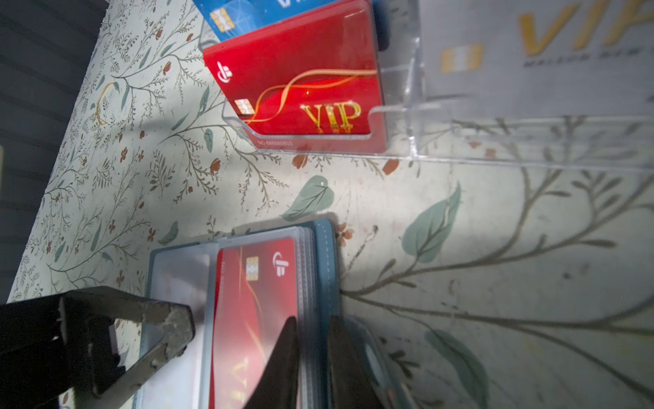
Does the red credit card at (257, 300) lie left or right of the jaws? Left.
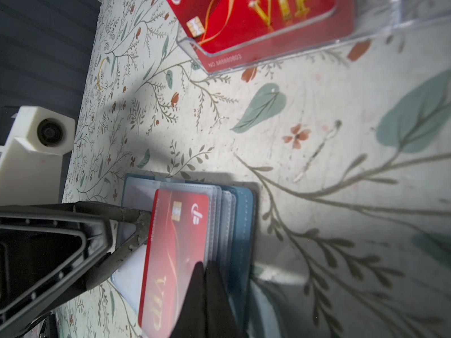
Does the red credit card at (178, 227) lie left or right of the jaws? Left.
